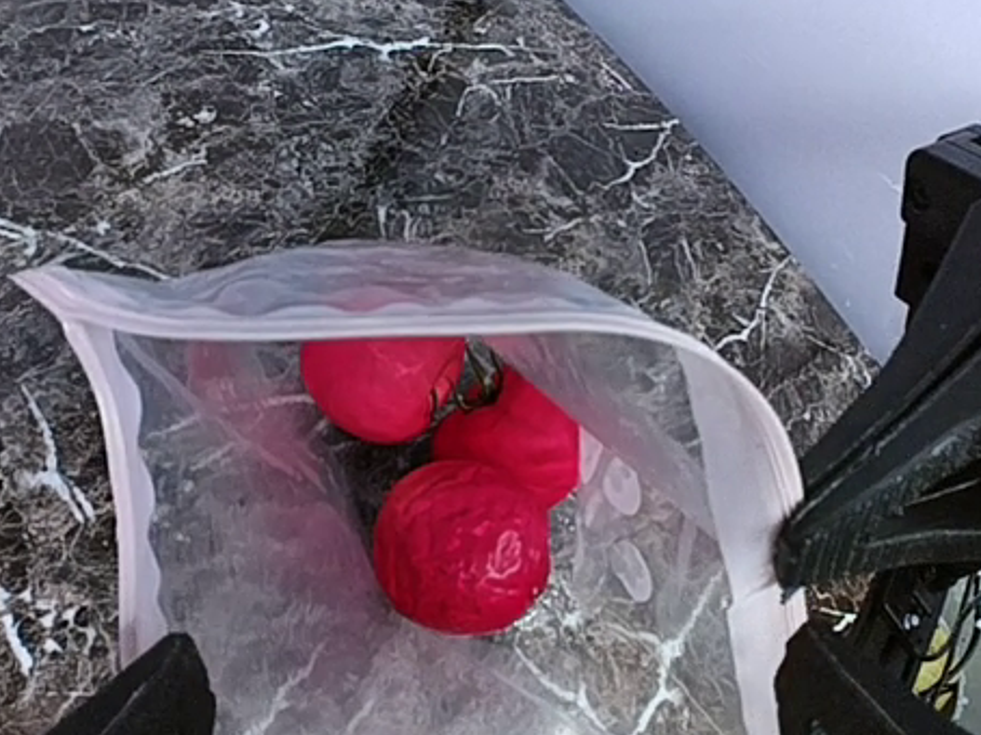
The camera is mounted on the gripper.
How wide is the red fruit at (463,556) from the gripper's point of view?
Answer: Around 6.9cm
